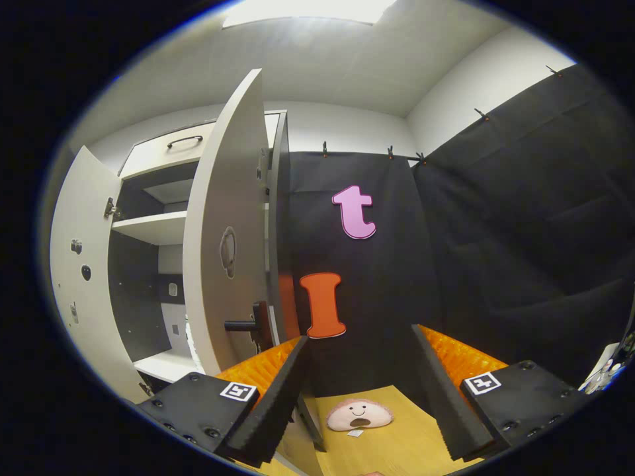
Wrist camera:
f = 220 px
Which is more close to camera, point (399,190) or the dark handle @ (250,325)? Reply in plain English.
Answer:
Of point (399,190) and the dark handle @ (250,325), the shallower in depth is the dark handle @ (250,325).
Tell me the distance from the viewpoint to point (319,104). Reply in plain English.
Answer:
Point (319,104) is at a depth of 71.6 in.
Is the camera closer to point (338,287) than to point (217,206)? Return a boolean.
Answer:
false
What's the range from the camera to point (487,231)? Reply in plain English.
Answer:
The z-distance from the camera to point (487,231) is 26.3 in.
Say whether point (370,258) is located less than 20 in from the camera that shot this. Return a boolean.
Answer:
false
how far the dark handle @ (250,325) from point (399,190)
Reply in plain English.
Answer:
The estimated distance from point (399,190) to the dark handle @ (250,325) is 41.7 in.
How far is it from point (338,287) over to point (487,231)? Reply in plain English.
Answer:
Point (487,231) lies at a distance from point (338,287) of about 27.2 in.
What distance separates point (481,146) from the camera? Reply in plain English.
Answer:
From the lens, point (481,146) is about 25.4 in away.
